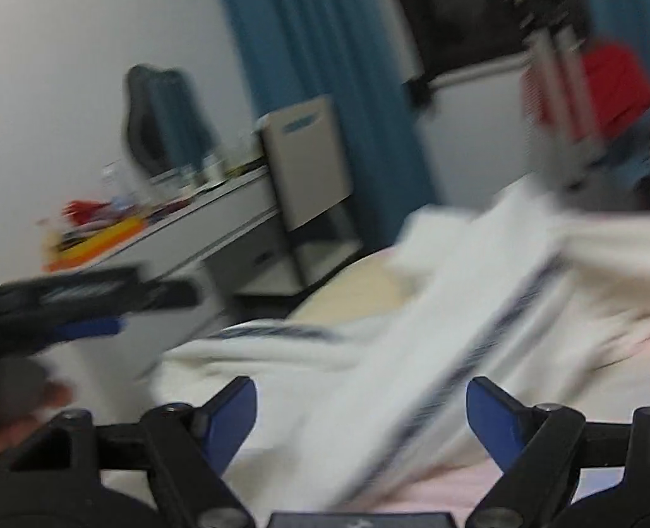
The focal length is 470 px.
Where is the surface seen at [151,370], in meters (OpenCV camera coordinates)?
(-0.497, 0.297, 1.255)

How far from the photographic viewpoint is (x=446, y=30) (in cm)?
172.7

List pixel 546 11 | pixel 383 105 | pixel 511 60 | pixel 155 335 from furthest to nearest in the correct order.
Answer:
pixel 383 105
pixel 511 60
pixel 155 335
pixel 546 11

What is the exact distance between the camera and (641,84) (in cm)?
99.8

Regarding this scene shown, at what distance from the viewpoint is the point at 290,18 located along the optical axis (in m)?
1.881

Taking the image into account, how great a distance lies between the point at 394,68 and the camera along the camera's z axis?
5.631 feet

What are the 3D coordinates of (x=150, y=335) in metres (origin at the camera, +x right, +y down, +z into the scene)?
(-0.501, 0.198, 1.272)

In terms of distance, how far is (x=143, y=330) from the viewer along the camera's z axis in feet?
4.111

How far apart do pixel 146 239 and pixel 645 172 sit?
1.480 metres

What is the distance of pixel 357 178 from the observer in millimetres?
2032

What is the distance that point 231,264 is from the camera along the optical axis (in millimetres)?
1868

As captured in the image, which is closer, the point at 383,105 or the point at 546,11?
the point at 546,11

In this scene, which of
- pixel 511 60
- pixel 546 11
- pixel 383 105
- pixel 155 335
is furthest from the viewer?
pixel 383 105

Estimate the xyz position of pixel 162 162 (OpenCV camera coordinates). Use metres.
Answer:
(-0.677, -0.419, 1.836)

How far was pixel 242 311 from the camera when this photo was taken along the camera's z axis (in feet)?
5.935

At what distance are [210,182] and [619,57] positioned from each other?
5.116 ft

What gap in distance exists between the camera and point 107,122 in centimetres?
164.7

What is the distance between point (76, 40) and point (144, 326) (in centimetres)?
118.6

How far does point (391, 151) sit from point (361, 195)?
260 mm

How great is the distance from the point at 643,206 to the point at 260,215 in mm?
1229

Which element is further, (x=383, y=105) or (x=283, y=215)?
(x=383, y=105)

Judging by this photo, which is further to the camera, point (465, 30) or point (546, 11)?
point (465, 30)

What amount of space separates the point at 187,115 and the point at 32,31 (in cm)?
79.4
